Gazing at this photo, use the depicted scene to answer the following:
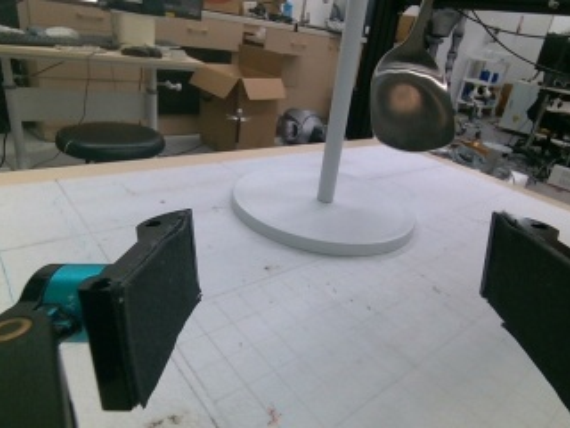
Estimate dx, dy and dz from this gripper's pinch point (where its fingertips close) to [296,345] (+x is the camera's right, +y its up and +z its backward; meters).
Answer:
(-0.007, -0.078, -0.139)

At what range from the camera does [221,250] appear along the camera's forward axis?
0.344 metres

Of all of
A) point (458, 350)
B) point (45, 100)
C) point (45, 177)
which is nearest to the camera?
point (458, 350)

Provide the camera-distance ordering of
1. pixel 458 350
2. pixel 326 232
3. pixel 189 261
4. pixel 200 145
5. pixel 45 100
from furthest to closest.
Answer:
pixel 200 145 → pixel 45 100 → pixel 326 232 → pixel 458 350 → pixel 189 261

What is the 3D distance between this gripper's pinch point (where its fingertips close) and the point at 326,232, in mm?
261

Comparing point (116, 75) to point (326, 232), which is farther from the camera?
point (116, 75)

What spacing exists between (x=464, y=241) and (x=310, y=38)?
3.061 m

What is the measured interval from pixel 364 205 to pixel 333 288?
157 mm

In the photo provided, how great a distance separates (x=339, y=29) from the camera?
11.430ft

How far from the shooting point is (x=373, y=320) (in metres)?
0.282

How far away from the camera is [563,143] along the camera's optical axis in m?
3.340

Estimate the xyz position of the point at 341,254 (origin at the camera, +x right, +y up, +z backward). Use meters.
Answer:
(0.053, -0.037, -0.358)

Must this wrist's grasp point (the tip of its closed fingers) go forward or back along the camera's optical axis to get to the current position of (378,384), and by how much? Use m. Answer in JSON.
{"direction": "forward", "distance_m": 0.117}

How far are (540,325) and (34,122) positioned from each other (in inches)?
94.16

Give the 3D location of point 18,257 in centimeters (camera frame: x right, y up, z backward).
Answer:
(-20.2, -3.3, -30.1)

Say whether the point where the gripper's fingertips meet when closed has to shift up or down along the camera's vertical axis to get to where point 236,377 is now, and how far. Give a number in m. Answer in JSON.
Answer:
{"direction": "down", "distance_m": 0.087}

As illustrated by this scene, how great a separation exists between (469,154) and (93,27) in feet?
7.865

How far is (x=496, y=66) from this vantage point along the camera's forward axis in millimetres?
4306

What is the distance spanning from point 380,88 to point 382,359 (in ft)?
0.637

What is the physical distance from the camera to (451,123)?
0.916ft

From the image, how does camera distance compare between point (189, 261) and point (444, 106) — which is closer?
point (189, 261)

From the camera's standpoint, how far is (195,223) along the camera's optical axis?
1.251 ft

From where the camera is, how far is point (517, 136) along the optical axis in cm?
381.4

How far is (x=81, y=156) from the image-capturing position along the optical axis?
3.809 ft

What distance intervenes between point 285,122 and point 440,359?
8.620 feet

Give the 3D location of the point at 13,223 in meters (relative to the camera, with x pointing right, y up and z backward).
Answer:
(-0.234, -0.008, -0.342)
